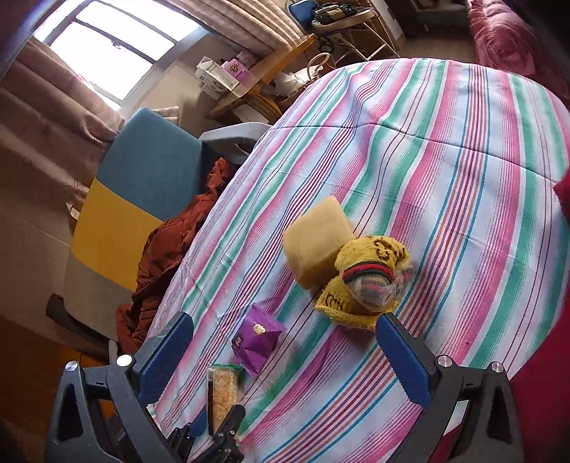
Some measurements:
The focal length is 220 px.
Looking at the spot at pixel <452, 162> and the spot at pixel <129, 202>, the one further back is the spot at pixel <129, 202>.
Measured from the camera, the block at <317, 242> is 188 millimetres away.
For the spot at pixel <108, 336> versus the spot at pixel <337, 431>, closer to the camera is the spot at pixel <337, 431>.
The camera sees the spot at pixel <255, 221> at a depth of 312 millimetres.
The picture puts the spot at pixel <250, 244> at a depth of 299 millimetres.
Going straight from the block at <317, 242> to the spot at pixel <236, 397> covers 194 millimetres.
